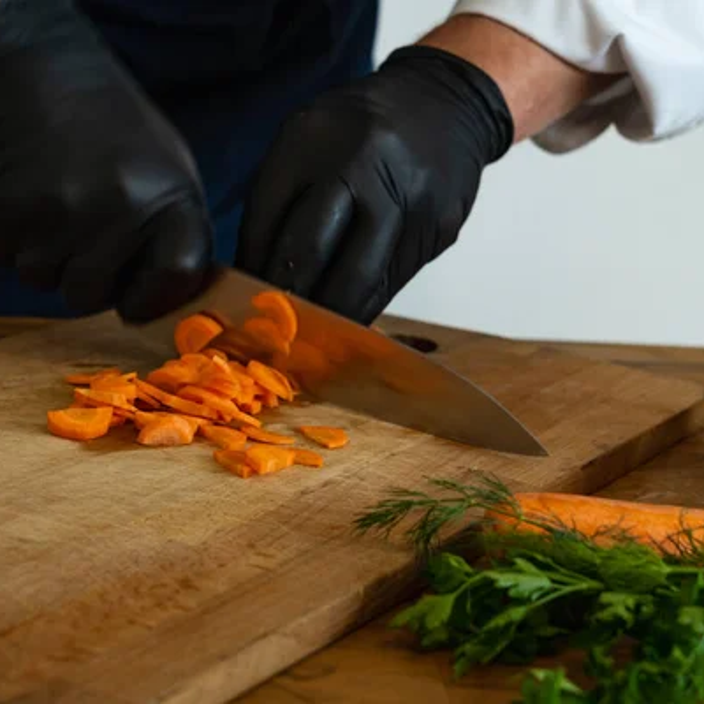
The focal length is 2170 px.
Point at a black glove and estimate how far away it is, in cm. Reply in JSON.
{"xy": [375, 180], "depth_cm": 101.6}
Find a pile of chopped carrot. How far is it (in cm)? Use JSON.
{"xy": [203, 398], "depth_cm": 97.4}
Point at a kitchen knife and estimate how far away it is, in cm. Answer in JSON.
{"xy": [312, 351], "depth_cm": 100.7}
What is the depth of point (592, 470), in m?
0.954
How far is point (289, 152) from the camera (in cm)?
101.8
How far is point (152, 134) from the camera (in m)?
0.994
